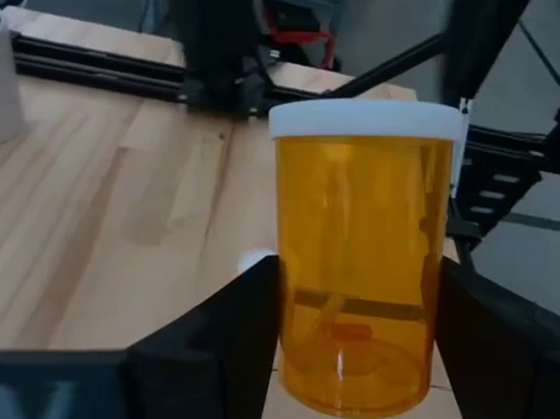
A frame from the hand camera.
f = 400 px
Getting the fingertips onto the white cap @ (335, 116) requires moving 0.007 metres to the left, 0.045 metres up and 0.014 metres back.
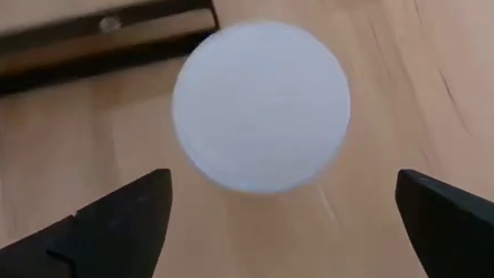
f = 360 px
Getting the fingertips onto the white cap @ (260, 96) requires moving 0.009 metres to the left, 0.031 metres up and 0.013 metres back.
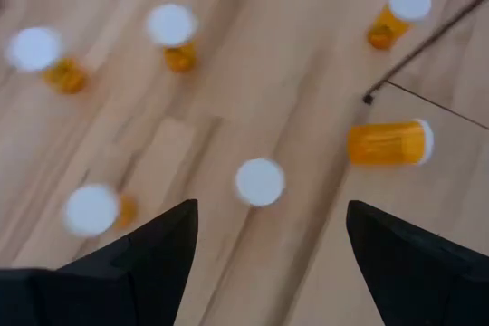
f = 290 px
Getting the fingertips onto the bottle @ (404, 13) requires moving 0.155 metres to the right, 0.104 metres up and 0.259 metres forward.
